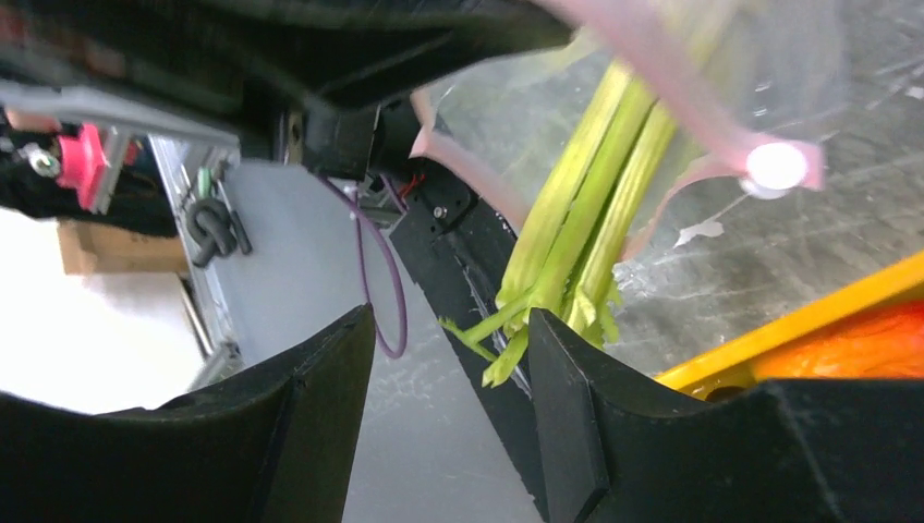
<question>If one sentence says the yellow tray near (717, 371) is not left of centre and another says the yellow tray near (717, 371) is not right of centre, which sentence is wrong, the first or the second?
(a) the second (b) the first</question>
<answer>a</answer>
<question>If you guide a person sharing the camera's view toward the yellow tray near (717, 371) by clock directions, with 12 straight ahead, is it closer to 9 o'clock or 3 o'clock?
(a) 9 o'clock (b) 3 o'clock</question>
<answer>b</answer>
